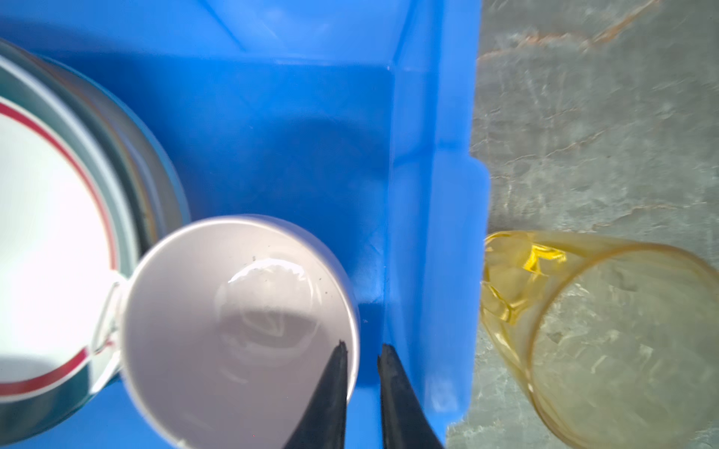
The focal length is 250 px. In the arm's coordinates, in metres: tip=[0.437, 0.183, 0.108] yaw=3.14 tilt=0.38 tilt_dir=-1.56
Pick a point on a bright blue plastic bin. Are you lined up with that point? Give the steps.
Bright blue plastic bin: pixel (303, 105)
Spot straight below the gripper: (361, 280)
Offset right in the picture ≈ -0.038 m
Offset up in the picture ≈ 0.113 m
Picture right, in the arm's axes = (cos(yaw), sin(yaw)) = (cos(3.14), sin(3.14)) = (-1.000, 0.002)
Picture up, in the arm's axes = (-sin(yaw), cos(yaw)) = (-0.002, -1.000)
Move = offset right × picture right + offset up × picture up = -0.038 × (-1.000, 0.002) + 0.113 × (-0.002, -1.000) = (0.038, -0.113) m
Target = tip + move = (0.437, 0.183) + (0.038, -0.113) = (0.475, 0.070) m
Length of the move = √(0.038² + (-0.113)²) = 0.119 m
Lined up (within 0.02 m)? 0.119 ≥ 0.02, so no
